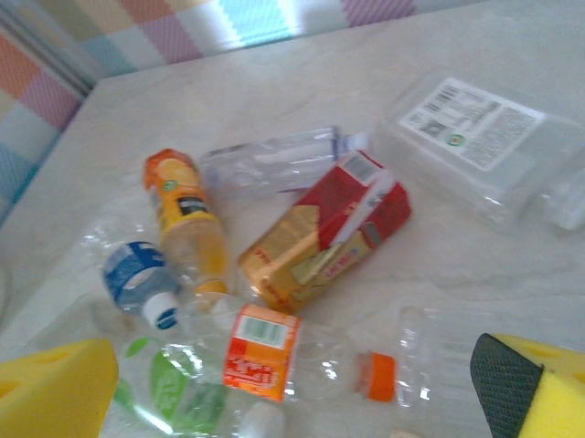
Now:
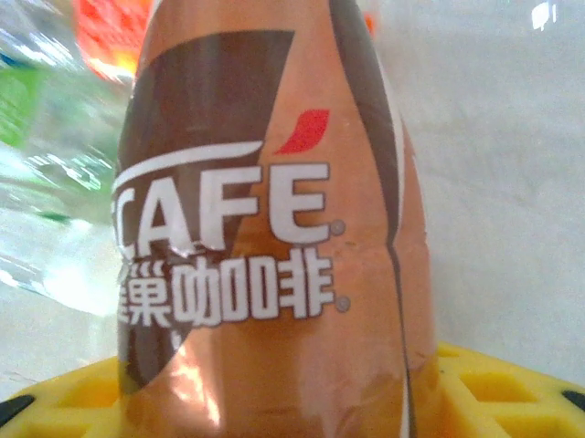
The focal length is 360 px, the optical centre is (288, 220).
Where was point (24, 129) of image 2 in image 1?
[173, 406]
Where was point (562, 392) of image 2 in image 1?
on the gripper
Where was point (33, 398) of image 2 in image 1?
on the gripper
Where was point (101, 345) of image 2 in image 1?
out of view
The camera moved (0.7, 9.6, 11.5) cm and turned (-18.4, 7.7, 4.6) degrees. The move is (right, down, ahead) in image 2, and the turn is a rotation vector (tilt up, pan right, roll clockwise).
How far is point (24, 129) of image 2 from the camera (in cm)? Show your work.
Same point in image 1: (173, 406)
Lens distortion: small
Corrected for the turn = (173, 406) rotated by (18.4, -7.7, -4.6) degrees = (143, 291)
Disparity in y = 291 - 129 = 162 px
Pixels from centre = 291 - 220 = 71 px
Depth = (focal length × move down - pixels from centre × move ahead) / disparity = (360 × 9.6 - 71 × 11.5) / 162 = (3456 - 816.5) / 162 = 2639.5 / 162 = 16.3 cm
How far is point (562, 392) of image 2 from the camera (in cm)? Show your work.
Same point in image 1: it moves with the camera, so can't triangulate
Depth by eye ≈ 6.1 cm
